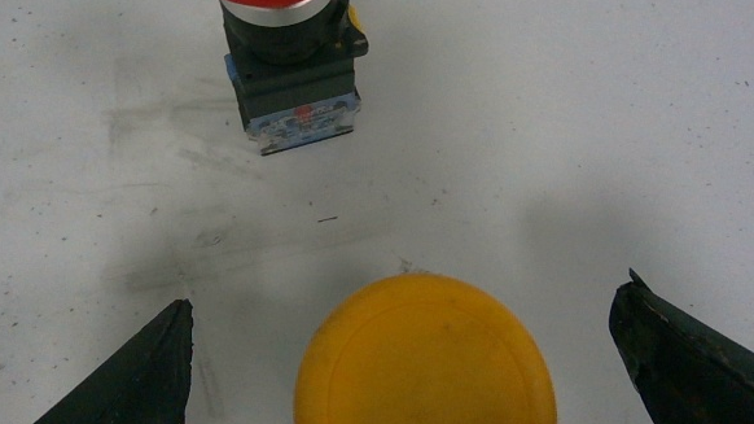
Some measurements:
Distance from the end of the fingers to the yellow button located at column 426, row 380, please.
2.8 cm
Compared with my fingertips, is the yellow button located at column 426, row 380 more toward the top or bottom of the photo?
bottom
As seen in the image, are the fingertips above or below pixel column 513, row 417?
above
